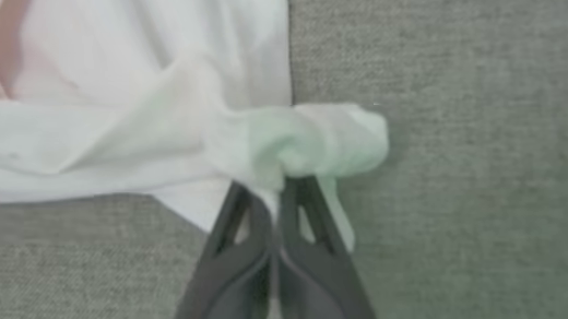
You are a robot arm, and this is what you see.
### Find the distance between the spot at pixel 451,300 and the camera.
A: 120 mm
B: 86 mm
A

### Let me know the depth of the spot at pixel 175,220.
A: 484 mm
B: 251 mm
C: 130 mm
D: 933 mm
C

### Determine whether the spot at pixel 335,72 is located at a distance greater than 240 mm from the camera.
A: Yes
B: No
B

